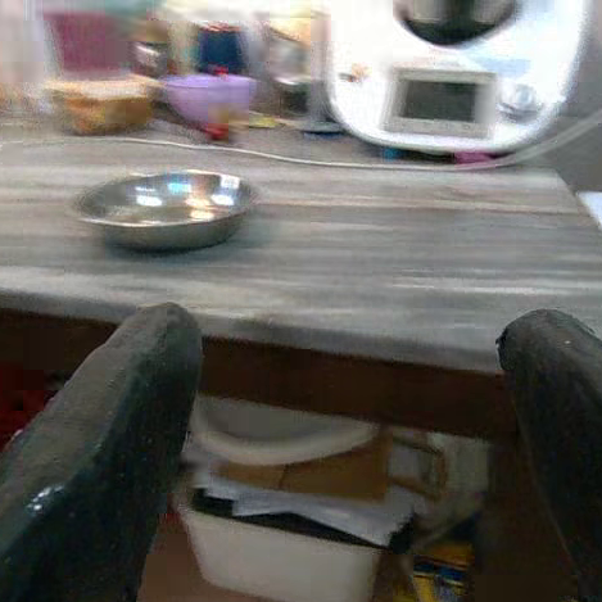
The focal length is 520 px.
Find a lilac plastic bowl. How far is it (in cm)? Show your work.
Location: (200, 96)
Edge pixels: (168, 99), (250, 99)
Size in pixels = 250 - 168 = 82 px
Real size ≈ 12.0 cm
Distance from the camera = focal length * real size / size in pixels = 520 * 12.0 / 82 = 76.1 cm
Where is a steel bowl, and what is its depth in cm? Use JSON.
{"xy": [177, 211], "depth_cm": 43.6}
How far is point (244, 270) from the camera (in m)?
0.35
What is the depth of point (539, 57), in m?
0.58
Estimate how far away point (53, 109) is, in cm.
71.7
